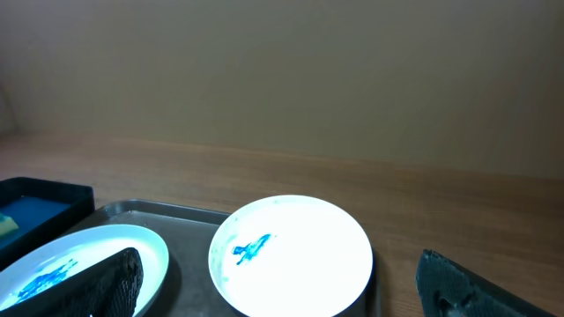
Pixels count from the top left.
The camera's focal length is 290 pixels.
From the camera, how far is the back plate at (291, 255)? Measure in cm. 34.1 cm
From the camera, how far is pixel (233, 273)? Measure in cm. 31.7 cm
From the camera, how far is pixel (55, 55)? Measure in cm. 72.2 cm
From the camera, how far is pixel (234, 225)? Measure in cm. 36.6 cm
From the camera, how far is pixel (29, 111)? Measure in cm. 83.4 cm
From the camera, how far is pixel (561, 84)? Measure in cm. 46.6 cm
